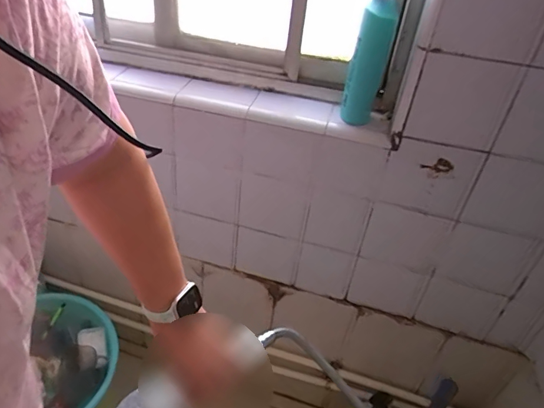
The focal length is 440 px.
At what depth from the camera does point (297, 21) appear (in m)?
0.85

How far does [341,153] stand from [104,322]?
2.365 ft

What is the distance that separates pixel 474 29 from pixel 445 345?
710mm

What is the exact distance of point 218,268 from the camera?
3.735 ft

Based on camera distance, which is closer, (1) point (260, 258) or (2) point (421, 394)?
(1) point (260, 258)

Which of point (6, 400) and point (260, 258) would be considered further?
point (260, 258)

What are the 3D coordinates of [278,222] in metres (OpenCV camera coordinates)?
(0.012, 0.042, 1.008)

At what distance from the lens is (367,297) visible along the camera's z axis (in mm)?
1054

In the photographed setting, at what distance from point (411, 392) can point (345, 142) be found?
28.81 inches

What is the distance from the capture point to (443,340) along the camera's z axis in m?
1.11

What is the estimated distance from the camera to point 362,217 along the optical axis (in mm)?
941

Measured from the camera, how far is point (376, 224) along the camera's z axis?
0.94 metres

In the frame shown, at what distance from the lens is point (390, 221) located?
930 mm

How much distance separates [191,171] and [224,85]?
0.20 metres

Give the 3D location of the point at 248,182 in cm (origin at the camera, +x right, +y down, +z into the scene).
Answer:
(-5.2, -4.7, 97.0)

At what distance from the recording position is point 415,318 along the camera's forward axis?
104.7 cm

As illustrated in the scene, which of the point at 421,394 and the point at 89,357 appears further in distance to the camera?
the point at 421,394

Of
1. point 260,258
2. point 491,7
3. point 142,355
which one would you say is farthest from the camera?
point 142,355

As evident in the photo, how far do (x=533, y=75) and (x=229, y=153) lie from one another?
0.54m

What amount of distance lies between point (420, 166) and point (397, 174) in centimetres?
4.3

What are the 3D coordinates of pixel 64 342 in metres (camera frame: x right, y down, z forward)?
(-0.512, 0.343, 1.061)

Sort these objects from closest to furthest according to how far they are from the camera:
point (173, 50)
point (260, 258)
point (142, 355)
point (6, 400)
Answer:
point (6, 400)
point (173, 50)
point (260, 258)
point (142, 355)

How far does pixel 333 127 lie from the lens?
854mm
